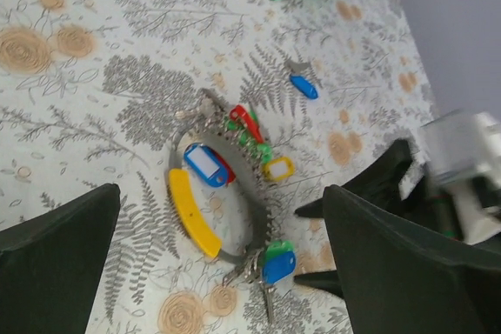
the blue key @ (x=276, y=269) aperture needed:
22 millimetres
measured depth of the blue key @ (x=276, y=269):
311 millimetres
